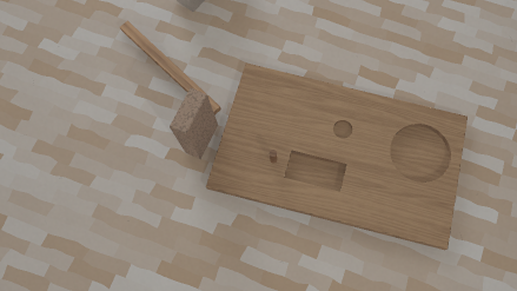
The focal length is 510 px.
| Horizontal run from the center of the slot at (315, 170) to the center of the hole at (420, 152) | 8.8 centimeters |
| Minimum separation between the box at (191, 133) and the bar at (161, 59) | 0.5 centimeters |
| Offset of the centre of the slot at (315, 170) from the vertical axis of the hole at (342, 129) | 4.2 centimeters |
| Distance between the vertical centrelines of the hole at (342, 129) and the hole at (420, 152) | 6.6 centimeters |
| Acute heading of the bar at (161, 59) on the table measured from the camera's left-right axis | 45° |
